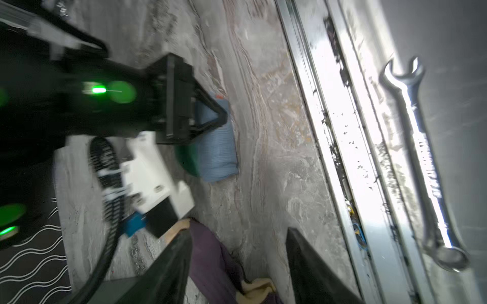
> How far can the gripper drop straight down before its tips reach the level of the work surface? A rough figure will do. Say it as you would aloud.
One hundred thirty-one millimetres.
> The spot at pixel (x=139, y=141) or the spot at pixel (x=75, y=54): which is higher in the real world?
The spot at pixel (x=75, y=54).
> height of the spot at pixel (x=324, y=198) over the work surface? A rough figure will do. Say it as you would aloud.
Zero millimetres.
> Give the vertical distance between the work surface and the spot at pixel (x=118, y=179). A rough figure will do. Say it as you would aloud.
One hundred thirty millimetres.
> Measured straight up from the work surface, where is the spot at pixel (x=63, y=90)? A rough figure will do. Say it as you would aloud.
One hundred sixty-four millimetres.
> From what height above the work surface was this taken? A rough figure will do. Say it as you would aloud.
Two hundred thirteen millimetres.
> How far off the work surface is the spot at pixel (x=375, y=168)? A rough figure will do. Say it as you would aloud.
Zero millimetres.
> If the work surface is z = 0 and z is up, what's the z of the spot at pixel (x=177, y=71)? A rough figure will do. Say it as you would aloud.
One hundred eleven millimetres.
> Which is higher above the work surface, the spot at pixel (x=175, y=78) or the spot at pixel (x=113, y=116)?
The spot at pixel (x=113, y=116).
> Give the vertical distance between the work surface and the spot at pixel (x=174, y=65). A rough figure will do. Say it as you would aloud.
One hundred fourteen millimetres.
